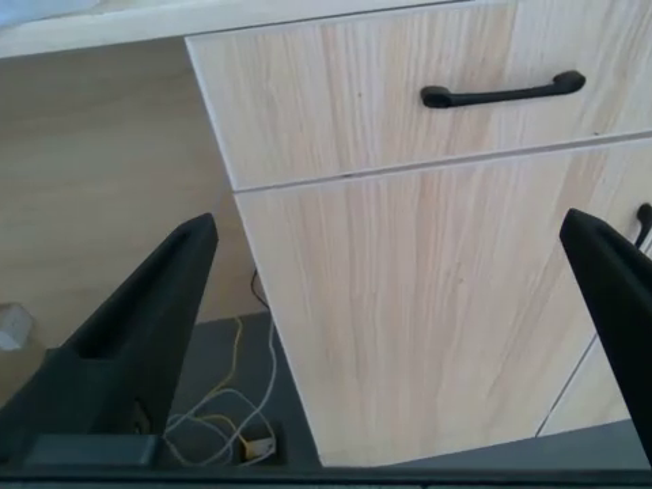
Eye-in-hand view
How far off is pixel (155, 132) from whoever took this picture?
36.0 in

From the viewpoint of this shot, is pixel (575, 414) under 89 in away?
Yes

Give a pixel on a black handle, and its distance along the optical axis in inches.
(504, 93), 13.3 in

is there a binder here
No

